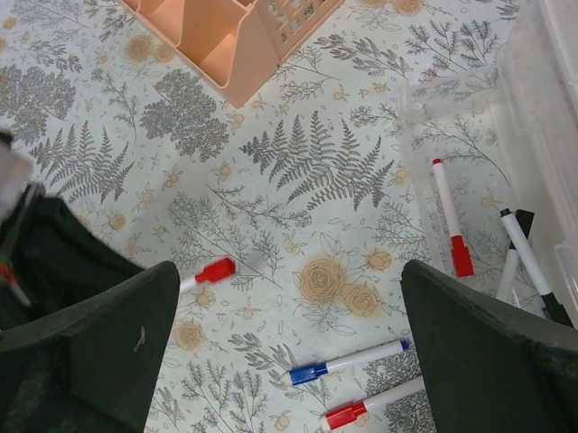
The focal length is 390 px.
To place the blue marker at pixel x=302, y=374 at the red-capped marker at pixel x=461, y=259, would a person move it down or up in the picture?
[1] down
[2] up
[2] up
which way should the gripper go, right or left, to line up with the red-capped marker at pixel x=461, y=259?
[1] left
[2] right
[2] right
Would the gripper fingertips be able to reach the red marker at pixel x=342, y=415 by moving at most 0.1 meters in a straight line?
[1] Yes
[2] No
[2] No
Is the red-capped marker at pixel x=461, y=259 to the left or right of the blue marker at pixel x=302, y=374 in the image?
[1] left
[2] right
[2] right
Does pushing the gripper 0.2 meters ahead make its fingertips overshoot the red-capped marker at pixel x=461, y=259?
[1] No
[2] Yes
[2] Yes
